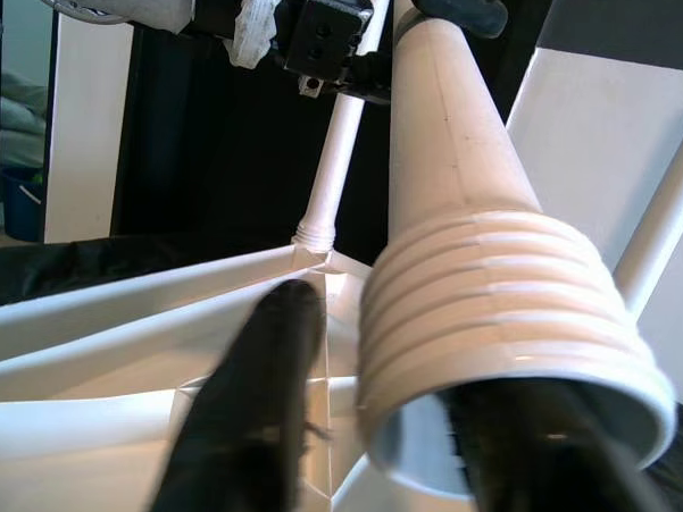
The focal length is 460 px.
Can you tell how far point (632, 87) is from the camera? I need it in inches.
The camera is 20 inches from point (632, 87).
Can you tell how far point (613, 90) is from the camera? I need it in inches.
The camera is 21 inches from point (613, 90).
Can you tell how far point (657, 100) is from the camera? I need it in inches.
The camera is 20 inches from point (657, 100).
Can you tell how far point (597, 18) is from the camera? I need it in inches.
The camera is 20 inches from point (597, 18).
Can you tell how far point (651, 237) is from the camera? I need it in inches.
The camera is 19 inches from point (651, 237).
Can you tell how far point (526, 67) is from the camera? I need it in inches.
The camera is 22 inches from point (526, 67).
